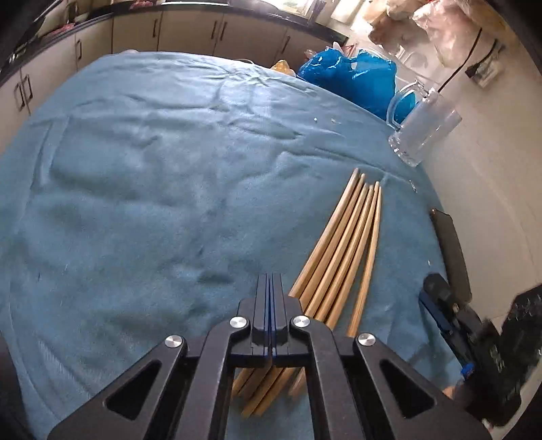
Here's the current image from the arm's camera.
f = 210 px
Question: I'd like the distance from the camera to the spot at (189, 204).
1) 30.2 cm
2) 45.0 cm
3) 13.6 cm
4) 20.2 cm
Answer: 3

Question: From this vantage point, how far off is the spot at (133, 327)?
1) 13.7 cm
2) 8.8 cm
Answer: 2

Question: How far is the spot at (140, 282) from where the picture was taken?
1) 6.2 cm
2) 10.2 cm
3) 3.7 cm
4) 16.8 cm
Answer: 2

Question: I want to know how far the spot at (326, 130) is from the camera.
1) 13.4 cm
2) 24.9 cm
Answer: 2

Question: Does the spot at (212, 333) appear deeper in the image than the spot at (301, 235)?
1) Yes
2) No
Answer: 2

Question: Guess how far the spot at (283, 178) is from the lens.
1) 9.3 cm
2) 17.6 cm
Answer: 2

